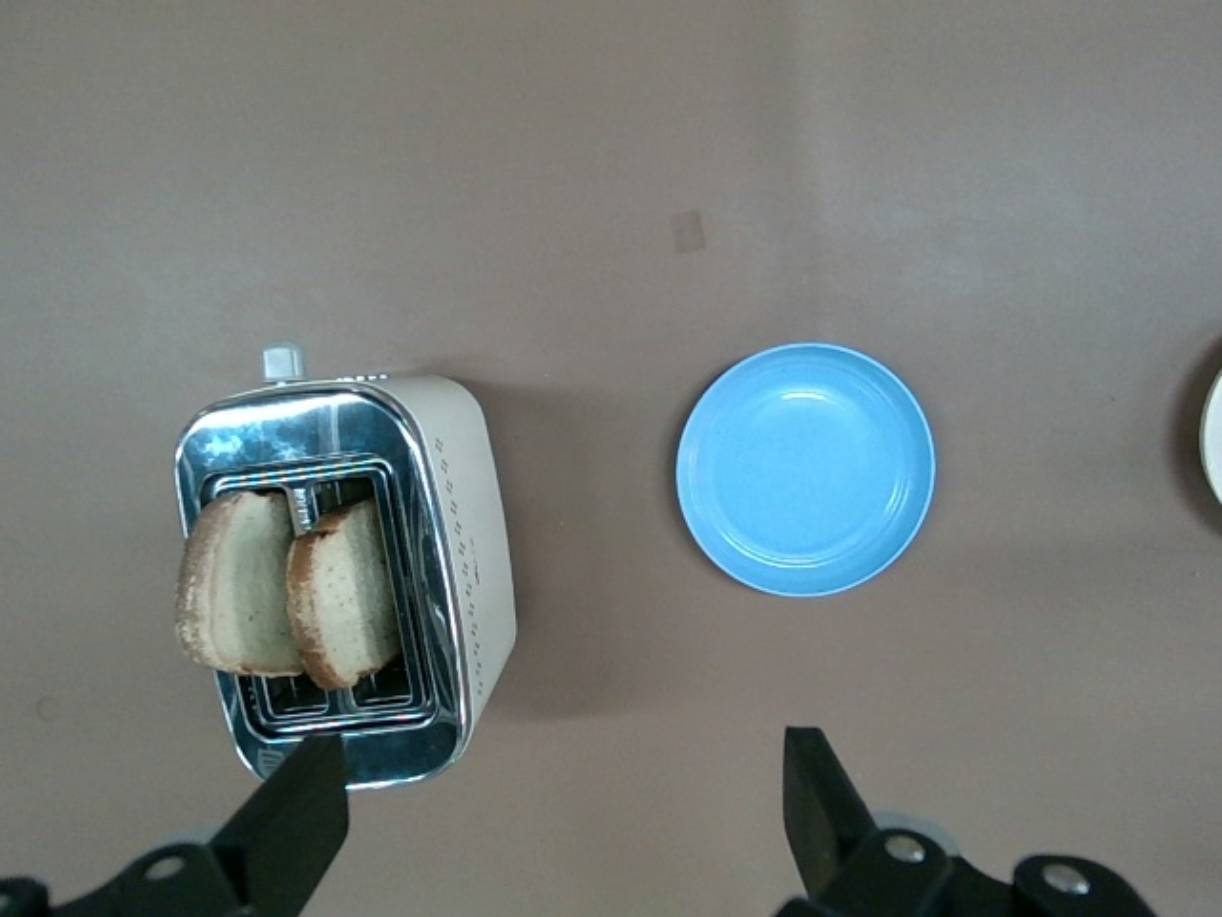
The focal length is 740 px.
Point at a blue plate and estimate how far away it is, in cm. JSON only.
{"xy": [804, 476], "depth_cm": 58.6}
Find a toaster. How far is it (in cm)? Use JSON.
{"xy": [396, 440], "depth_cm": 41.9}
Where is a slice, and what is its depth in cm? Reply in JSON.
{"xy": [235, 629], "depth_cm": 39.7}
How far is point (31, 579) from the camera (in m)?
0.629
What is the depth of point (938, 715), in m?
0.619
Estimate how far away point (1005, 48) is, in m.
0.543
